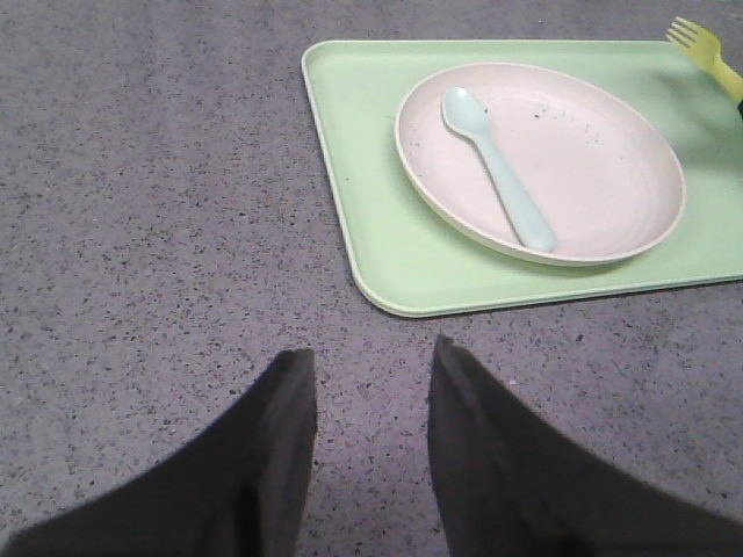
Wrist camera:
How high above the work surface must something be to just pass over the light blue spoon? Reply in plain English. It reaches 17 mm.
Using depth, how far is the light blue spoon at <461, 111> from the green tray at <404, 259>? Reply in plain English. The distance is about 145 mm.
